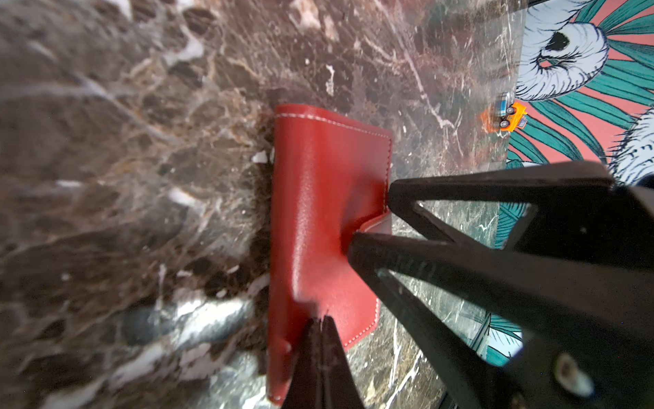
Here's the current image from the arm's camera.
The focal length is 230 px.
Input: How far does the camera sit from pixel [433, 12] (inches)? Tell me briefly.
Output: The depth of pixel [433, 12] is 7.0 in.
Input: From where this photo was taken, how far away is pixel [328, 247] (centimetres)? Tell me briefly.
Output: The z-distance from the camera to pixel [328, 247] is 9.4 cm.
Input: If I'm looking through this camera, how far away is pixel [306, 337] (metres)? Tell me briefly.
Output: From the lens, pixel [306, 337] is about 0.082 m away.
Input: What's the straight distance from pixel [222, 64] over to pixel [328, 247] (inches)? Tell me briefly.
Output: Pixel [222, 64] and pixel [328, 247] sit about 2.8 in from each other.
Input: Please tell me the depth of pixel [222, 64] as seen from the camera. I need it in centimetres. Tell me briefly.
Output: Looking through the camera, pixel [222, 64] is about 7.2 cm away.
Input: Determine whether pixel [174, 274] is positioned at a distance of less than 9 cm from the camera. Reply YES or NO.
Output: YES
